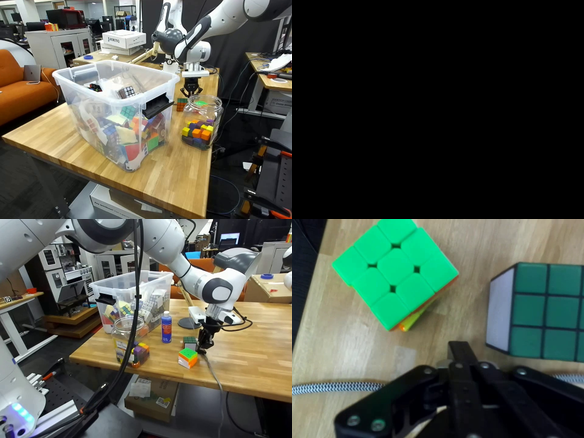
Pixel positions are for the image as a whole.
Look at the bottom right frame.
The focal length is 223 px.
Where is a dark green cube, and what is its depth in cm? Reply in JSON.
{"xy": [561, 311], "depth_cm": 12.6}
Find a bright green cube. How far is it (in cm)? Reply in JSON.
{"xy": [395, 273], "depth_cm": 12.9}
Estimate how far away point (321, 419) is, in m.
0.191
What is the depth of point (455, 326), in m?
0.184
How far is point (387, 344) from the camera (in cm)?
18.7
